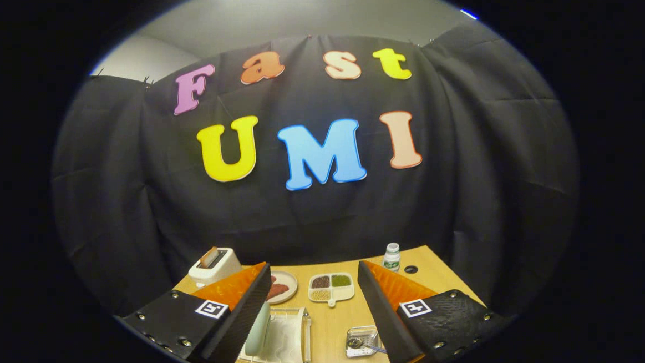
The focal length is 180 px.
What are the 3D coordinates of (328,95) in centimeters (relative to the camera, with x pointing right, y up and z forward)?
(2.7, 41.5, 68.7)

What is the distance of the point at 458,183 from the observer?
0.697 meters

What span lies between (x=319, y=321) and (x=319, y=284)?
17.4cm

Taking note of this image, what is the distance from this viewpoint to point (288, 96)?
678 millimetres

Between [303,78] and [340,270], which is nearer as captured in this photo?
[340,270]

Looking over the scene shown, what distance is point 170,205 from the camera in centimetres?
68.1

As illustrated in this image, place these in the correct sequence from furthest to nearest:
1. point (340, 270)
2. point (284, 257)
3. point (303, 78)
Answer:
1. point (284, 257)
2. point (303, 78)
3. point (340, 270)

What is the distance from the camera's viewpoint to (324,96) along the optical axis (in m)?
0.686

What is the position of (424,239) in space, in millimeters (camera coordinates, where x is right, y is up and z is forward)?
(517, -324, 767)

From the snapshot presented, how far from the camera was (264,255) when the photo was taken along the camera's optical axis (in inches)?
29.45

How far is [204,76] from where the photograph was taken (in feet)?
2.070

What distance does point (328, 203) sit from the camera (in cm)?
73.6

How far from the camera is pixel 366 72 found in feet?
2.231

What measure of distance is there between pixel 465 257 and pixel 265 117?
1.181 m

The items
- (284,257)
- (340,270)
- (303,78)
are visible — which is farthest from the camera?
(284,257)

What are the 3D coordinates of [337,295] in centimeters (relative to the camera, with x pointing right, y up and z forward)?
(4.9, -40.4, 45.9)

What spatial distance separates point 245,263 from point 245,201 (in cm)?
36.4

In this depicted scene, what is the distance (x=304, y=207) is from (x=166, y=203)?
2.424ft

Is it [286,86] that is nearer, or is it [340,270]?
[340,270]

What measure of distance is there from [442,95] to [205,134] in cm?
115.0

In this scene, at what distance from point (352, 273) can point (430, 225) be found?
48.4 centimetres

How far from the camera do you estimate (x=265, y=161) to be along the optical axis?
0.704 meters
